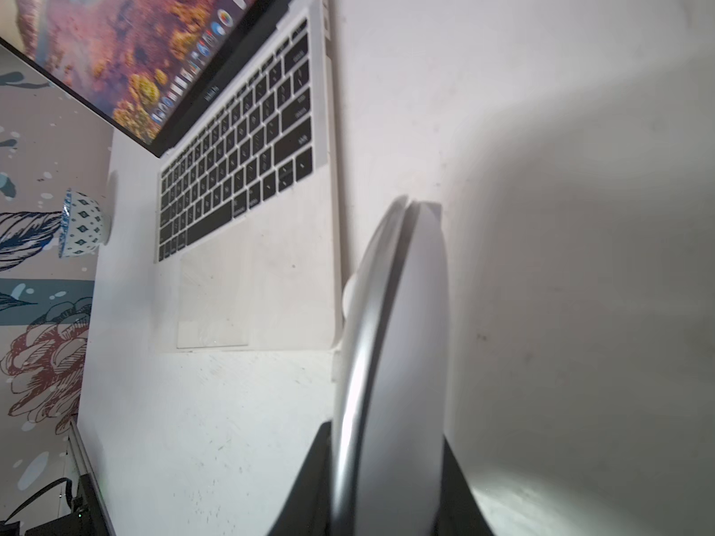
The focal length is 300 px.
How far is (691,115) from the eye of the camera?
7.6 centimetres

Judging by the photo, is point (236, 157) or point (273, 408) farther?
point (236, 157)

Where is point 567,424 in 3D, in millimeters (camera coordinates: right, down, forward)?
(68, 47, 92)

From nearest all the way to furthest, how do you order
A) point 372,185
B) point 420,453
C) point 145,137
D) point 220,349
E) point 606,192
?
point 420,453
point 606,192
point 372,185
point 220,349
point 145,137

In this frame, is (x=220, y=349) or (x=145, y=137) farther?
(x=145, y=137)

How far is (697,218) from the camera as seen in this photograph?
0.074 m

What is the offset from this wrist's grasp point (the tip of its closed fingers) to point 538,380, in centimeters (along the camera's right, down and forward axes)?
(5.3, -1.4, 0.3)

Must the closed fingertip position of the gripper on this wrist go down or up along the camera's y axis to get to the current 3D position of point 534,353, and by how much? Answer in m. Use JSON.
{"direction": "up", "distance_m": 0.022}

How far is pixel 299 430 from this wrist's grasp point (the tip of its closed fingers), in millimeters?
106

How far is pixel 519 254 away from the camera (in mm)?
105

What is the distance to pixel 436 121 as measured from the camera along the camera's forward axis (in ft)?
0.436

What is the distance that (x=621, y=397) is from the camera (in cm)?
8.3

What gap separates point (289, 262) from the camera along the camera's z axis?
19.9 centimetres

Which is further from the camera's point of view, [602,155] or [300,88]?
[300,88]

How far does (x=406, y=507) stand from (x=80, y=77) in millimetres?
442

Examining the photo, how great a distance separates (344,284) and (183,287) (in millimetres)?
230

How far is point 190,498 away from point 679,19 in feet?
1.324

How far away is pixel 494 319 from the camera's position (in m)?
0.110

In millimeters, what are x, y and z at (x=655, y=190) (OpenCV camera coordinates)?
(88, -21, 80)

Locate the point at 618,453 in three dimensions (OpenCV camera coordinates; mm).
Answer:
(78, 51, 83)

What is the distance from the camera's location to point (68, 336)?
67.7cm

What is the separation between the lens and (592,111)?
9.2 cm

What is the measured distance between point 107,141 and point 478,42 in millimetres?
846

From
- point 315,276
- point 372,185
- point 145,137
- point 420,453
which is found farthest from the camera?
point 145,137

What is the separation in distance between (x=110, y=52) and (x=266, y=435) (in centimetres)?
33.4

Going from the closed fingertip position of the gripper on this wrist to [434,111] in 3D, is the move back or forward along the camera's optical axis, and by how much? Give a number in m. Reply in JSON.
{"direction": "forward", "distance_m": 0.039}

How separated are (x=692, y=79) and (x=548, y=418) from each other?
0.104 meters
